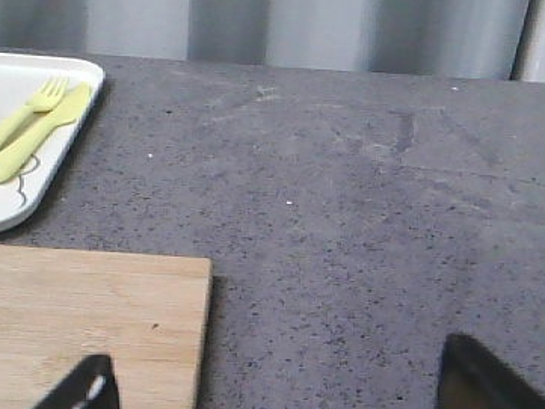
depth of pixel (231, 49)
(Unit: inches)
~29.5 in
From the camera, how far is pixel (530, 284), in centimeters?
~46.0 cm
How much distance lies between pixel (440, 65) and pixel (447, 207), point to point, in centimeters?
~26.5 cm
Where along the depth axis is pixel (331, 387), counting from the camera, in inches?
~14.8 in
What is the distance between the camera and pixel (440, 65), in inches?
~29.4 in
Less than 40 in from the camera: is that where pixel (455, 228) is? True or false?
True
